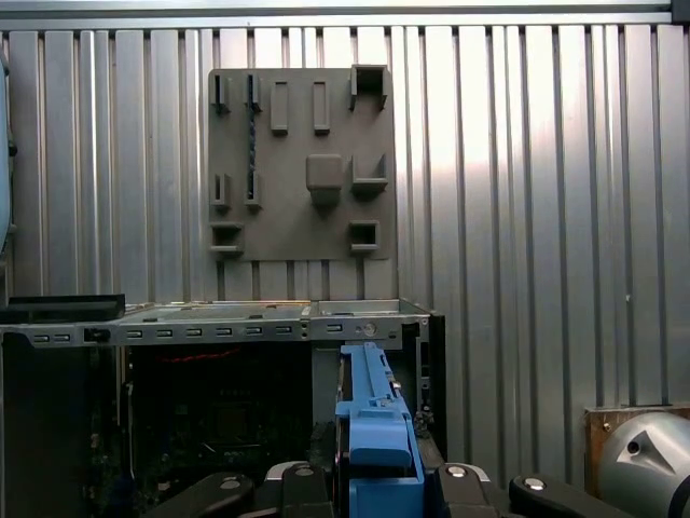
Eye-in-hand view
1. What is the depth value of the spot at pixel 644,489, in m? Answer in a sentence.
The depth of the spot at pixel 644,489 is 0.436 m.
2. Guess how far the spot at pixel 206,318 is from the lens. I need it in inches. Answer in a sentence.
The spot at pixel 206,318 appears at a camera distance of 13.0 in.
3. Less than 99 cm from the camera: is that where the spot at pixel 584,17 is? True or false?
true
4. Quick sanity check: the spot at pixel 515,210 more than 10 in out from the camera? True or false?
true
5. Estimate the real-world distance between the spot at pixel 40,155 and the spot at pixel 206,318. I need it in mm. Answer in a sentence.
The vector from the spot at pixel 40,155 to the spot at pixel 206,318 has a length of 328 mm.
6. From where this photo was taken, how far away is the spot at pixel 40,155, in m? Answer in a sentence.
In this image, the depth of the spot at pixel 40,155 is roughly 0.480 m.
